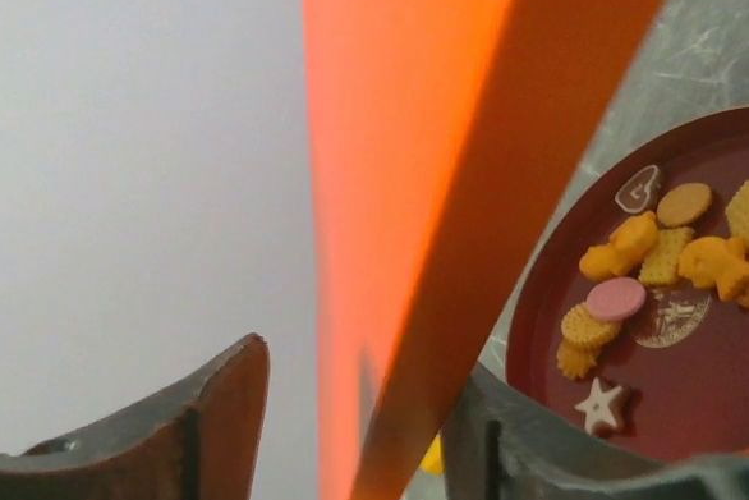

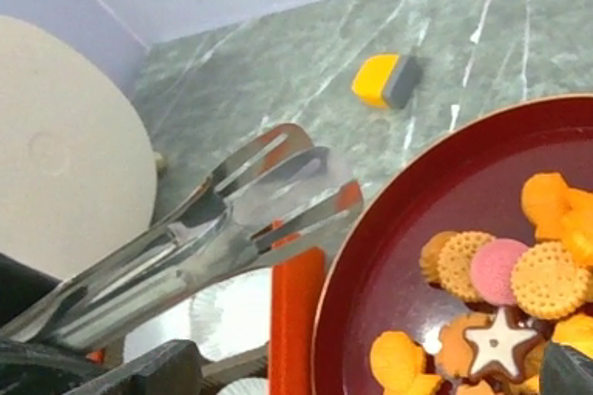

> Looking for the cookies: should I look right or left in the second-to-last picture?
Right.
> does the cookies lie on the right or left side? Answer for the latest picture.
Right.
